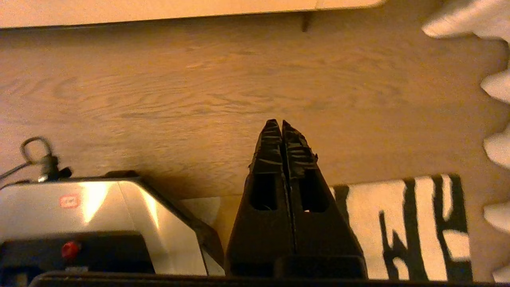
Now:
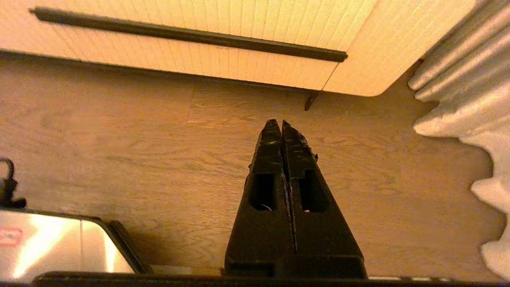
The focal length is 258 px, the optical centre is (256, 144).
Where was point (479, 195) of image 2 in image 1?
[489, 91]
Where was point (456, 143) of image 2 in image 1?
[470, 38]
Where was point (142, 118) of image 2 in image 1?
[142, 71]
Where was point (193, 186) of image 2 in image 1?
[206, 129]
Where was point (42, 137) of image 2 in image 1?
[60, 107]
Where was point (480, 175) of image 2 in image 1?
[493, 68]
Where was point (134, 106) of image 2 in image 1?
[132, 60]
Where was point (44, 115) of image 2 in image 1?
[54, 86]
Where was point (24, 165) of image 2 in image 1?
[55, 135]
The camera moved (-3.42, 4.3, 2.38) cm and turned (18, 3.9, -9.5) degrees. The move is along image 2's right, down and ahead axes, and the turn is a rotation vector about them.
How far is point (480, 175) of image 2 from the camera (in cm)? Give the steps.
In image 1: (493, 68)
Lens distortion: small
Without the rotation = (493, 68) rotated by (-18, -3.9, 9.5) degrees = (461, 188)
Shift in x = 461 - 480 = -19 px
Pixels from centre = 461 - 256 = 205 px
Depth = (focal length * move right - pixels from centre * move ahead) / shift = (258 * (-3.42) - 205 * 2.38) / (-19) = (-882.36 - 487.9) / (-19) = -1370.26 / (-19) = 72.1 cm
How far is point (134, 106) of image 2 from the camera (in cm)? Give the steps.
In image 1: (132, 60)
Lens distortion: small
Without the rotation = (132, 60) rotated by (-18, -3.9, 9.5) degrees = (127, 122)
Shift in y = 122 - 106 = 16 px
Pixels from centre = 122 - 144 = -22 px
Depth = (focal length * move down - pixels from centre * move ahead) / shift = (258 * 4.3 - (-22) * 2.38) / 16 = (1109.4 - (-52.36)) / 16 = 1161.76 / 16 = 72.6 cm
